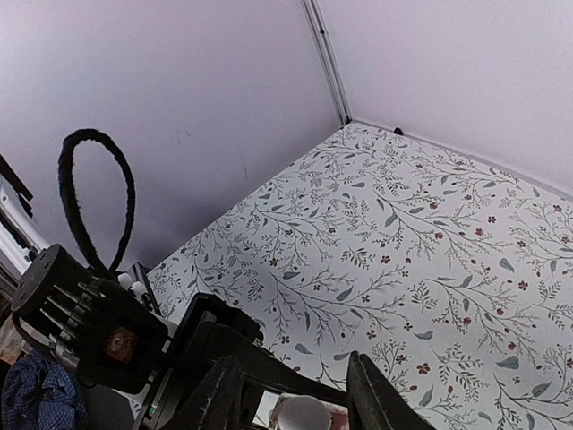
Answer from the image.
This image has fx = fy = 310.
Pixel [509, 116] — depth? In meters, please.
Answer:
Somewhere near 0.465 m.
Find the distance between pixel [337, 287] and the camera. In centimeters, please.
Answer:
Its depth is about 48.8 cm.
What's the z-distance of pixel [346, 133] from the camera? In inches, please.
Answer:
Depth: 32.4 in.
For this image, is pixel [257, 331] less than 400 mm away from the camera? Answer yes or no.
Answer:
yes
